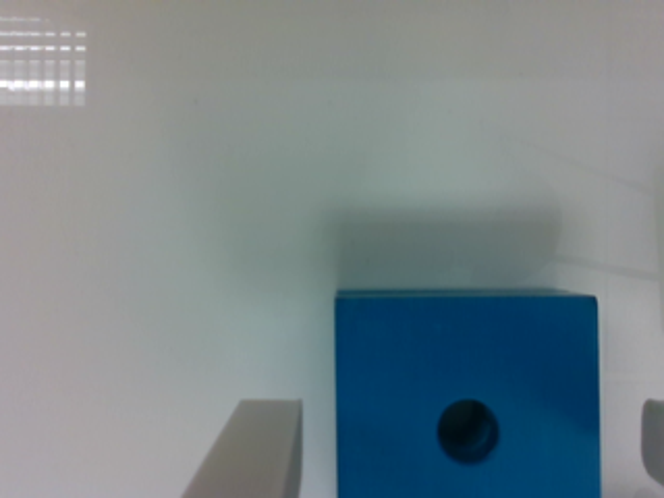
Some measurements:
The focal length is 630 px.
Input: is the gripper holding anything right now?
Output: no, its fingers are open on either side of a blue block, with a gap on each side.
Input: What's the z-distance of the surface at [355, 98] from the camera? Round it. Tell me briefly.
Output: Roughly 19 cm from the viewpoint.
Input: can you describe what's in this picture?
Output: a blue block with a round hole sits on a shiny white surface between two grey gripper fingers, with a light reflecting in the top left corner.
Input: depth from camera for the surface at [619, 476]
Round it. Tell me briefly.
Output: About 20 cm from the camera.
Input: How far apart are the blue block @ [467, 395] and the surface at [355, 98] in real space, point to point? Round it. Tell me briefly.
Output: roughly 9 cm
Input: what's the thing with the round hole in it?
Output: it's a blue block with a dark round hole in its face.
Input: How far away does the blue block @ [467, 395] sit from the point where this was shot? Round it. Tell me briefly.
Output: The camera is 17 cm from the blue block @ [467, 395].
